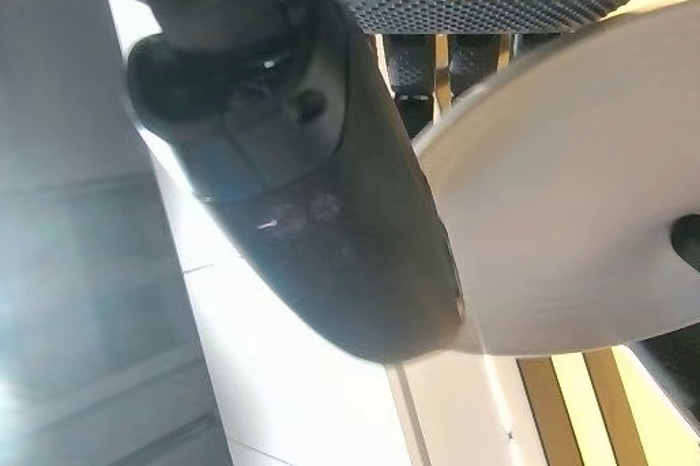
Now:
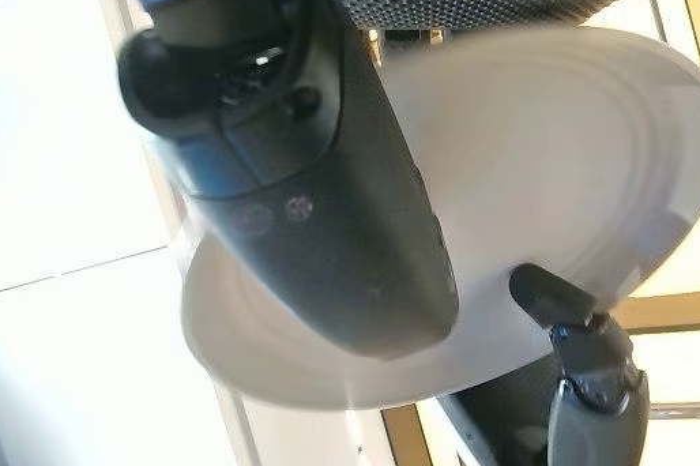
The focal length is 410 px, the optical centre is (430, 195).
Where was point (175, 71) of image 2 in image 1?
on the gripper
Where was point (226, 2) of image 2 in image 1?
on the gripper
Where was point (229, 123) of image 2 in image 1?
on the gripper
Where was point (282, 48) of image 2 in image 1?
on the gripper
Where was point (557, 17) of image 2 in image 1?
on the gripper
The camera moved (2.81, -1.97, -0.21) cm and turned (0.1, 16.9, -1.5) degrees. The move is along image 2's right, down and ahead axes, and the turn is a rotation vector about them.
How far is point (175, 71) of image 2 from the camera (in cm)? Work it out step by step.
Match in image 1: it moves with the camera, so can't triangulate
Depth ≈ 5.4 cm
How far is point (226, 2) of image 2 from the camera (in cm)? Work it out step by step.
Match in image 1: it moves with the camera, so can't triangulate
Depth ≈ 4.9 cm
